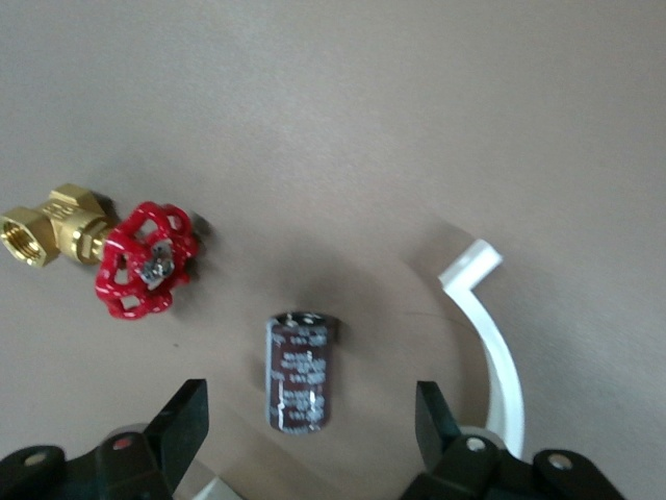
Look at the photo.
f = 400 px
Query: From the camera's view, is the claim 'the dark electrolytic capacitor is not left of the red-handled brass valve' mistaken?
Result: No.
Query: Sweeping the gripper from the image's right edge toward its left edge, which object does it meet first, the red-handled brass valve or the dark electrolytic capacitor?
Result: The dark electrolytic capacitor.
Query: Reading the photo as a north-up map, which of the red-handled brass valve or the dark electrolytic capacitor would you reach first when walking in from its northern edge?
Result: The red-handled brass valve.
